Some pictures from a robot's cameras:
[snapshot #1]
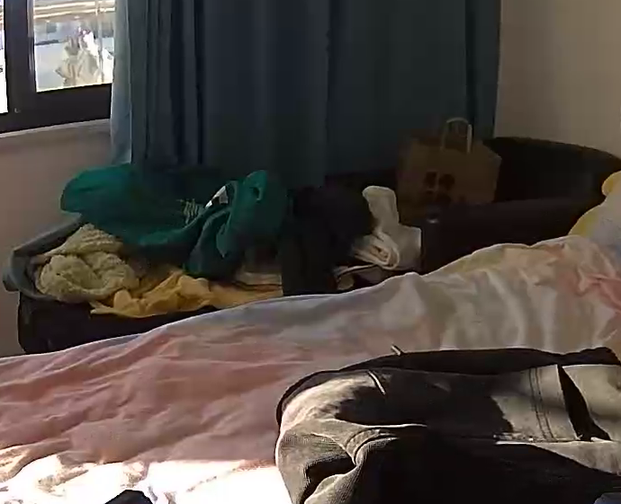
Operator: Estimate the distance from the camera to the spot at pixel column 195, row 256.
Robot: I'd say 1.60 m.
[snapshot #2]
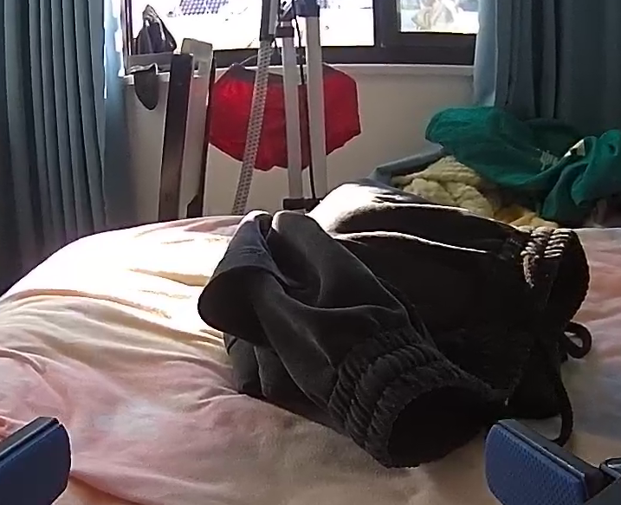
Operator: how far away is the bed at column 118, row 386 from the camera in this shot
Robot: Maybe 0.48 m.
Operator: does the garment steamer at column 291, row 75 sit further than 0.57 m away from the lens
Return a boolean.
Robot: True
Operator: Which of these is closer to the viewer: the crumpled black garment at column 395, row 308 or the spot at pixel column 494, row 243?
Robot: The crumpled black garment at column 395, row 308 is closer to the camera.
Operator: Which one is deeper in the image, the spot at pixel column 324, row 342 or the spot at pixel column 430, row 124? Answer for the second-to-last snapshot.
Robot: The spot at pixel column 430, row 124 is deeper.
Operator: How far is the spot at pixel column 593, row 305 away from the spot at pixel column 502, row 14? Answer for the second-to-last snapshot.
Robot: Close to 1.59 m.
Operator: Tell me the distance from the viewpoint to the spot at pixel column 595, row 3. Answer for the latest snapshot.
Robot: The depth is 1.72 m.
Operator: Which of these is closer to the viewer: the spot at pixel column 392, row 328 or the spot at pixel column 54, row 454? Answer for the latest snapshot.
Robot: Pretty sure it's the spot at pixel column 54, row 454.
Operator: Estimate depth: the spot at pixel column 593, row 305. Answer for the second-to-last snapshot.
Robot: Roughly 0.92 m.
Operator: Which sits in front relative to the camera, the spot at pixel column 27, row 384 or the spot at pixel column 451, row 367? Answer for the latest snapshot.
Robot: Going with the spot at pixel column 451, row 367.
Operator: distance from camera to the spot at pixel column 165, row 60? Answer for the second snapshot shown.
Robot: That's 1.94 m.
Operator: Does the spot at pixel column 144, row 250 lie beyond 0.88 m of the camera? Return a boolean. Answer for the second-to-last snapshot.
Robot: True
